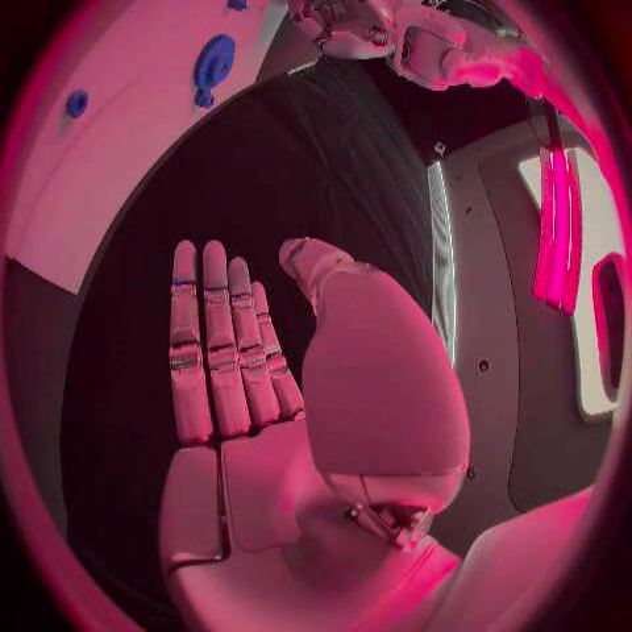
(1) Give me the range from the camera to the spot at x=445, y=238. [m] Digits only.
Solution: 1.67
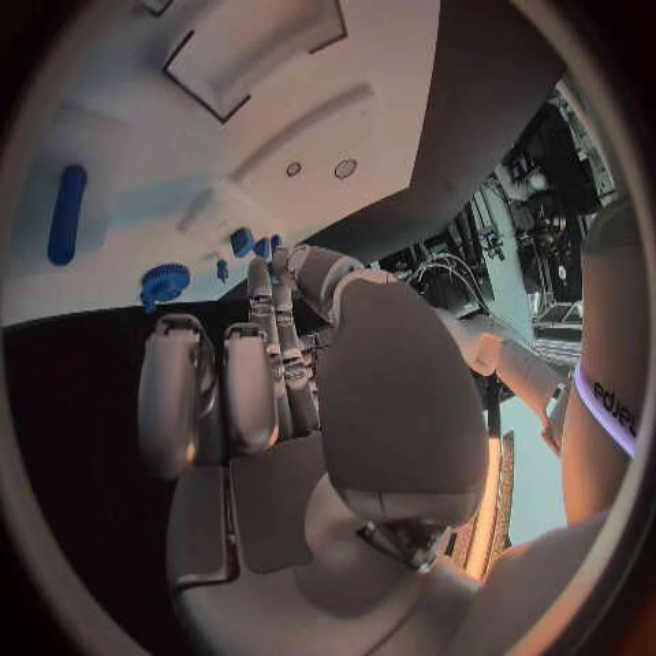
(2) Give me the range from the camera to the spot at x=428, y=182. [m] Digits only.
Solution: 0.22
